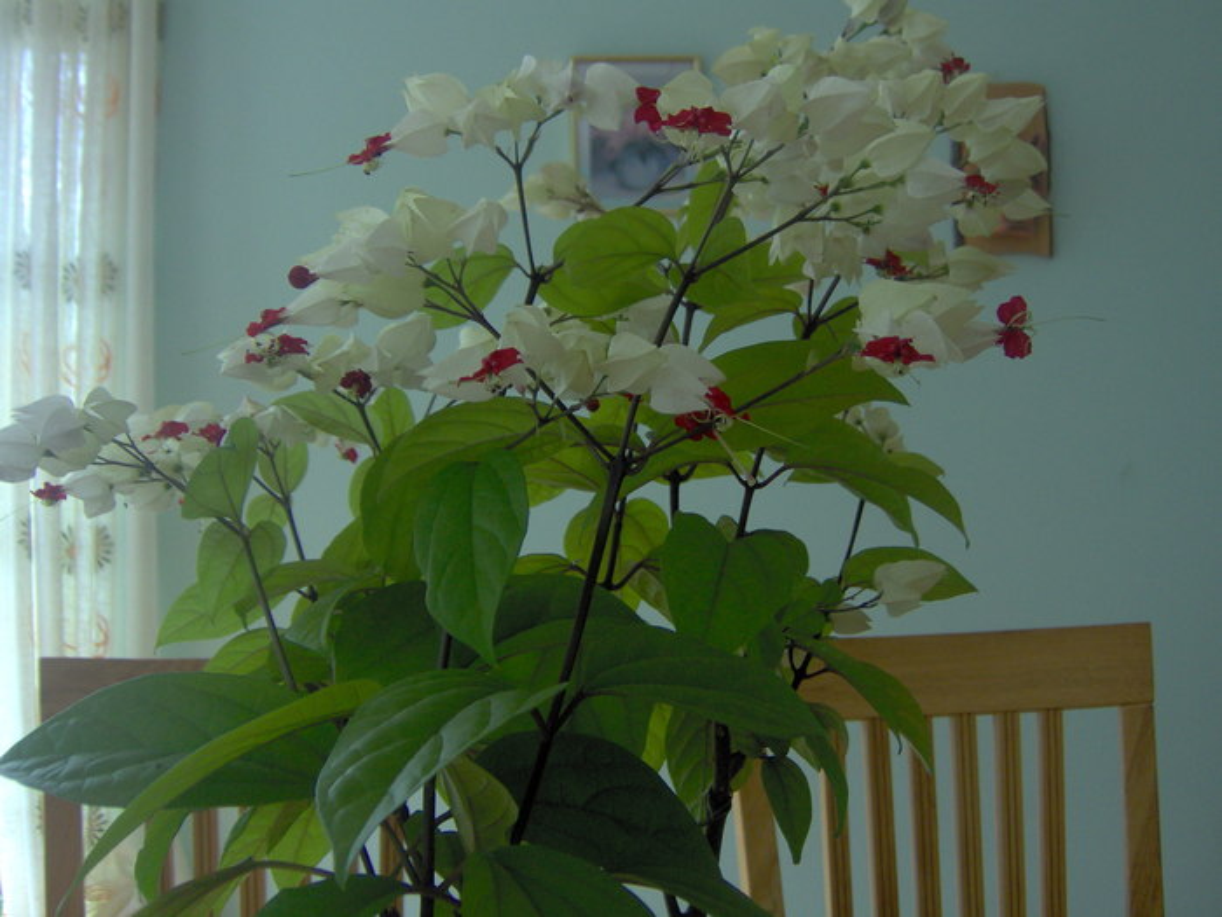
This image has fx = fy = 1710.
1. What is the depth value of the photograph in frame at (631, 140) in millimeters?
about 2393 mm
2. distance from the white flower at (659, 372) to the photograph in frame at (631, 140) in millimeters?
about 1600 mm
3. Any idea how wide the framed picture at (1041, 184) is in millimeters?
about 140 mm
